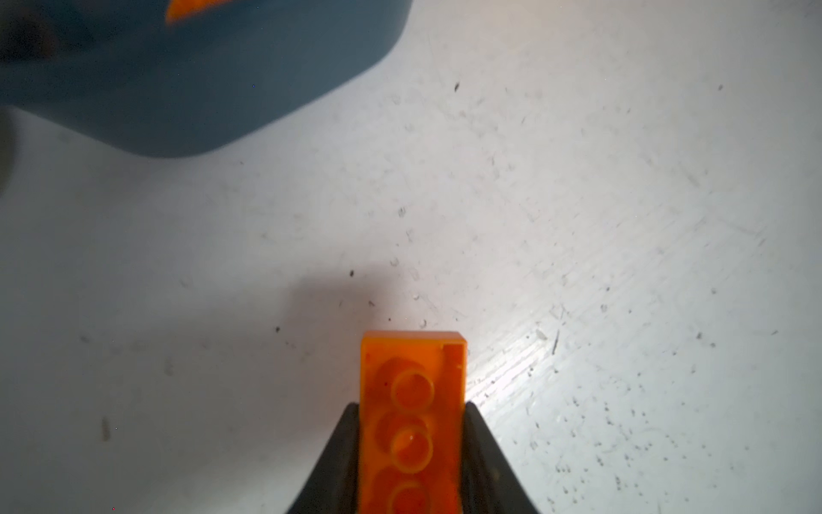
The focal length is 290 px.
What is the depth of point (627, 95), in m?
0.160
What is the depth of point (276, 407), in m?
0.117
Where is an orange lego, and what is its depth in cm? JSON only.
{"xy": [412, 365], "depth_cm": 8.3}
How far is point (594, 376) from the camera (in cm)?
14.3
